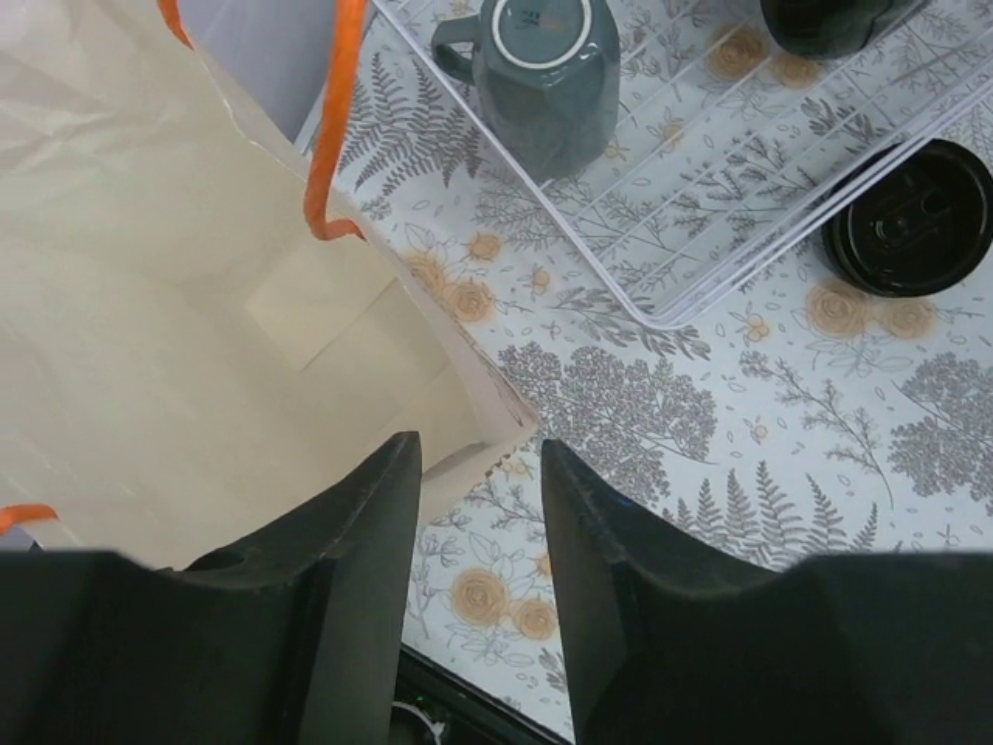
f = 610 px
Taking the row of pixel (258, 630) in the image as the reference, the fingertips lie above it.
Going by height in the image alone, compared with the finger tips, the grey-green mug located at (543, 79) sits higher.
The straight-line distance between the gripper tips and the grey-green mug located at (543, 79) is 21.5 centimetres.
